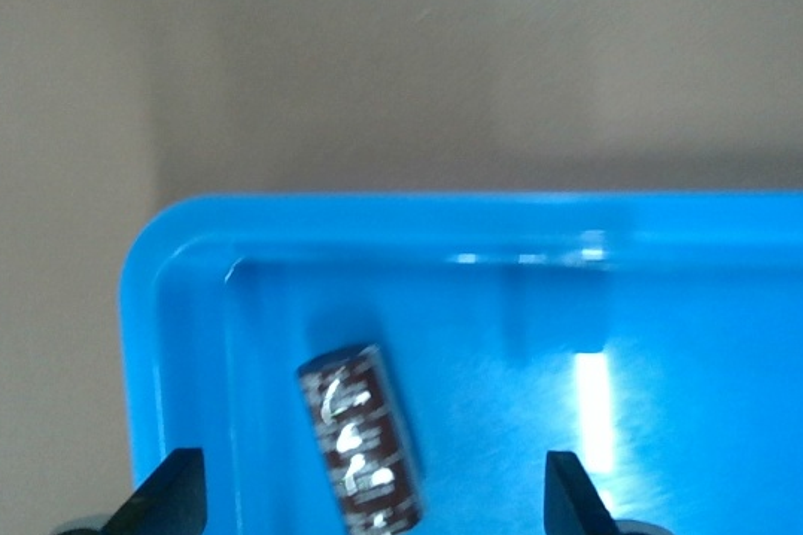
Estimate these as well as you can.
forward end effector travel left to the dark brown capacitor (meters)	0.032
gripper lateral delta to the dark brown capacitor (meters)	0.007 left
